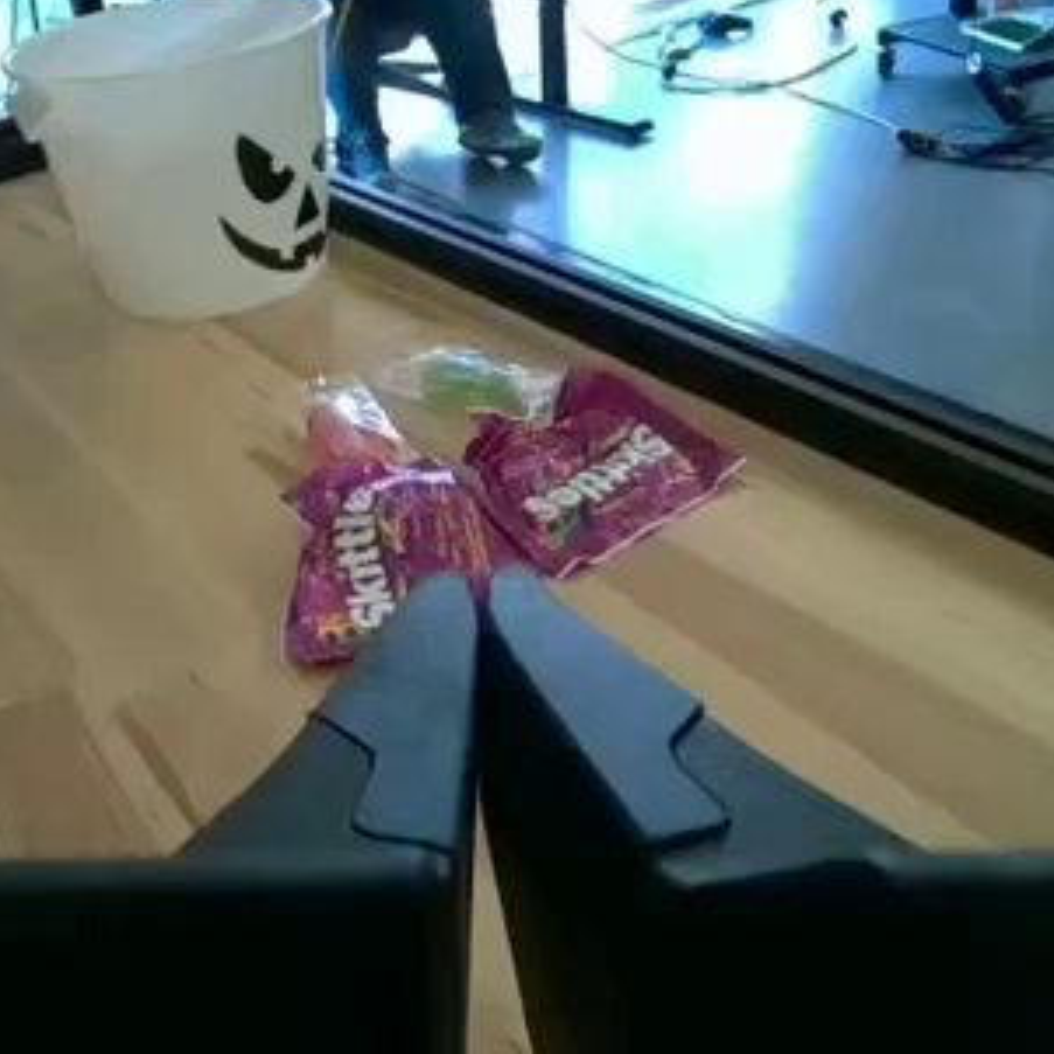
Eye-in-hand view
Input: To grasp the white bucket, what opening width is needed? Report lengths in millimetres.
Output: 114
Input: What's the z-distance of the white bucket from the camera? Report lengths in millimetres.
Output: 450
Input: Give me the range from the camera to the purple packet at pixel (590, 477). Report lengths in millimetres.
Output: 362
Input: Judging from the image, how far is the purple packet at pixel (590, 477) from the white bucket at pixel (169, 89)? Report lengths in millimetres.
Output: 228
